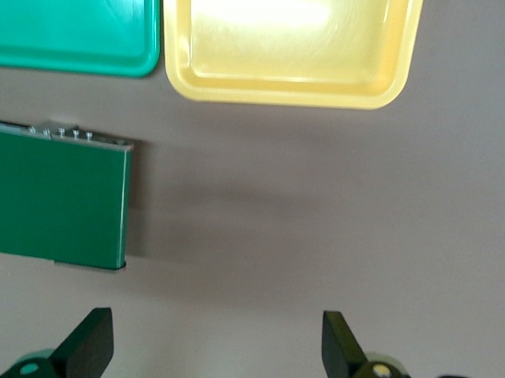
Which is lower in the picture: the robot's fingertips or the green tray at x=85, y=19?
the robot's fingertips
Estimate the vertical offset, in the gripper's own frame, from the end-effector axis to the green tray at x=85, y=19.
up: 0.221m
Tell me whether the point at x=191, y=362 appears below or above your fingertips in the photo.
below
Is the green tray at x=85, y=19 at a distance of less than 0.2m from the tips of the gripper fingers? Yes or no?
no
